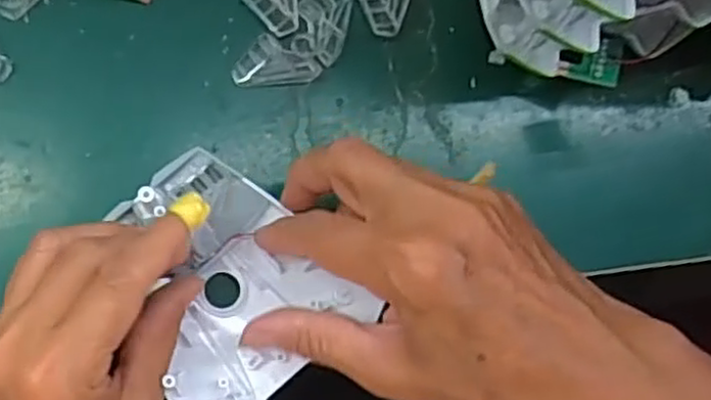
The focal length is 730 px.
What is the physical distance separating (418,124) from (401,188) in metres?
0.098

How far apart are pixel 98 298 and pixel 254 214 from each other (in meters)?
0.093

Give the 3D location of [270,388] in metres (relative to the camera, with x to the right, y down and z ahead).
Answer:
(-0.036, 0.079, 0.300)

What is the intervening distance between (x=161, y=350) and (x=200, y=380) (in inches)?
1.22

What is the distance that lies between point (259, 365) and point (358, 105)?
0.414ft

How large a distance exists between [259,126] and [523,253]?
13.1cm

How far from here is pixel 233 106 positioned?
1.076ft

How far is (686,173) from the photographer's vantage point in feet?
1.278

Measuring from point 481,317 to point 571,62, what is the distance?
15.8 centimetres

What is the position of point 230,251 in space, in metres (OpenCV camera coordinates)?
(-0.056, 0.023, 0.317)

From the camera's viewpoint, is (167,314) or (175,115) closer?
(167,314)

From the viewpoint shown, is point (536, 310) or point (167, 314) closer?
point (536, 310)

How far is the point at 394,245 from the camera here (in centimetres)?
24.8

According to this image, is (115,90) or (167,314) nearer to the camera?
(167,314)

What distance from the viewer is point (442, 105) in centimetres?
35.6

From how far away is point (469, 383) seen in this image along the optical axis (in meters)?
0.252

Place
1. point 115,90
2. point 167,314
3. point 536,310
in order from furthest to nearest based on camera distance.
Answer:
1. point 115,90
2. point 167,314
3. point 536,310

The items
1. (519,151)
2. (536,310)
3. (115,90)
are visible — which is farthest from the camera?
(519,151)

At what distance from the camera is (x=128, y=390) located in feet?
0.855

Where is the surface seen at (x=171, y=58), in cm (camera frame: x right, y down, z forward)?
(-8.4, -6.4, 32.2)

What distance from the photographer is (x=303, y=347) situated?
0.274 m

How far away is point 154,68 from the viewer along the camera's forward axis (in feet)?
1.048

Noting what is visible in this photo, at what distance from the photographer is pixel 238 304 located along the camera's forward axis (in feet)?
1.025
